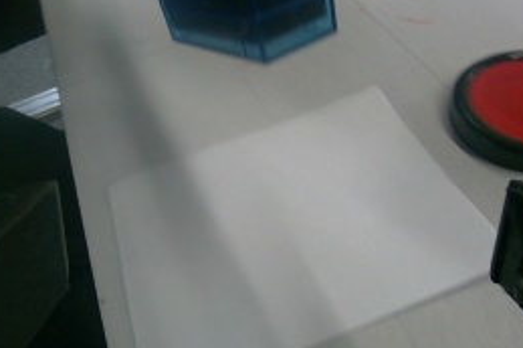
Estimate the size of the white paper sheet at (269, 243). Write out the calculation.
Actual size ≈ 15.0 cm
Opposite edges: (128, 297), (445, 178)
Size in the image = √((445 - 128)² + (297 - 178)²) = 339 px
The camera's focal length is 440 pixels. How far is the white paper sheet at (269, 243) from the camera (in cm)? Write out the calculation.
Depth = focal length × actual size / size in the image = 440 × 15.0 / 339 = 19.5 cm
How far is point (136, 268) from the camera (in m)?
0.19
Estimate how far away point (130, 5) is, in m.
0.32
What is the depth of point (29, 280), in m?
0.08
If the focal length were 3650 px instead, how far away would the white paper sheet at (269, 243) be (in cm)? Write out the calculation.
Depth = focal length × actual size / size in the image = 3650 × 15.0 / 339 = 161.5 cm
